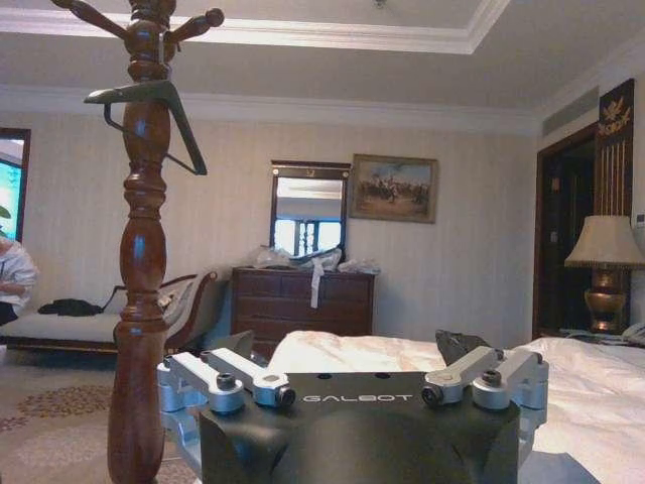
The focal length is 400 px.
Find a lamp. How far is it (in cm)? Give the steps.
Location: (606, 247)
Opposite edges: (586, 304), (626, 216)
Apparent span = √((626 − 586)² + (304 − 216)²) = 97 px
Physical span ≈ 58.5 cm
Distance from the camera = focal length × physical span ÷ apparent span = 400 × 58.5 ÷ 97 = 241.2 cm
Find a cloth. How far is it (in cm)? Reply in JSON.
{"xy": [18, 269], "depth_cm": 302.3}
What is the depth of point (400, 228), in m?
3.796
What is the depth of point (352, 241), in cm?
378.7
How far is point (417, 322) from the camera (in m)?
3.757
